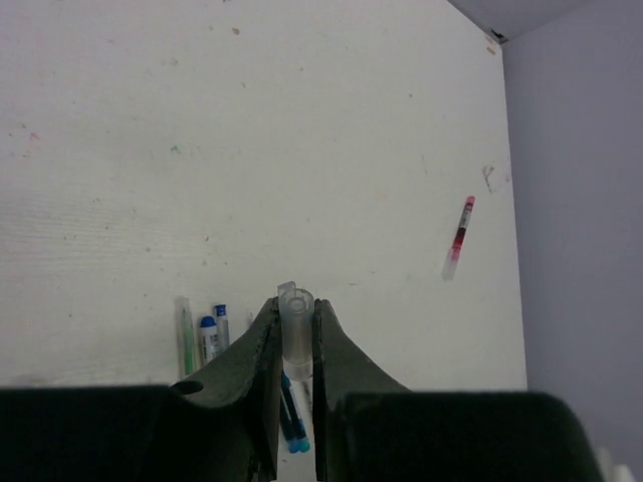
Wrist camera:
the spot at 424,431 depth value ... 0.031 meters
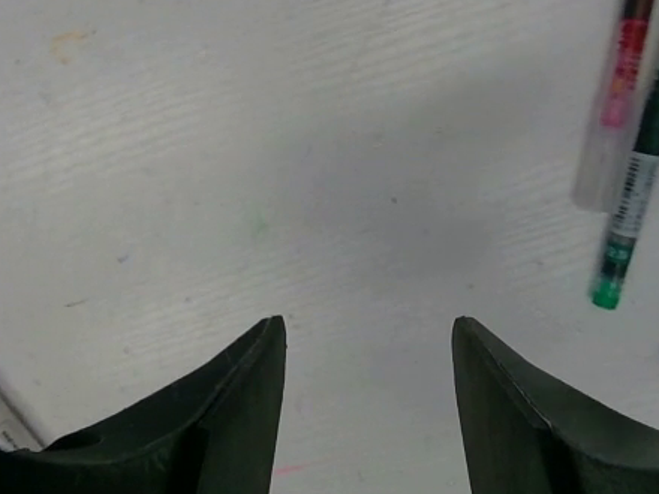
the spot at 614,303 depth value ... 0.213 meters
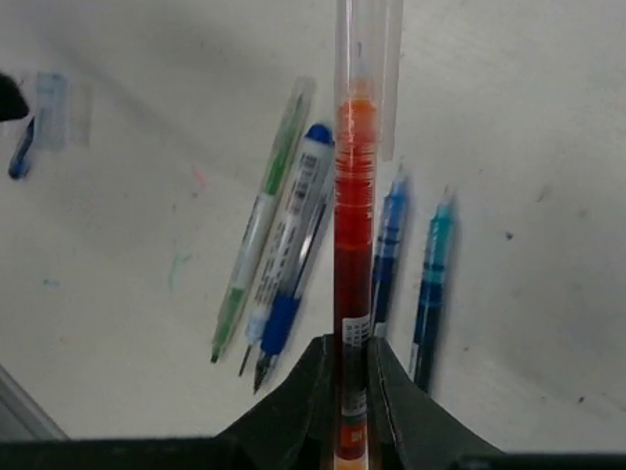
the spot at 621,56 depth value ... 0.179 meters
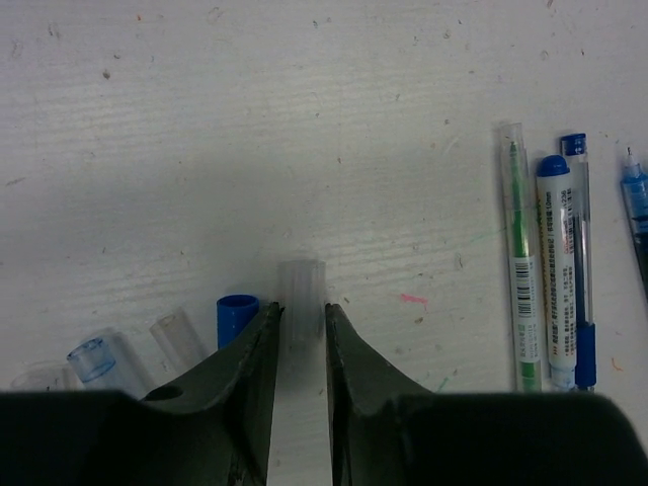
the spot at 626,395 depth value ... 0.194 meters
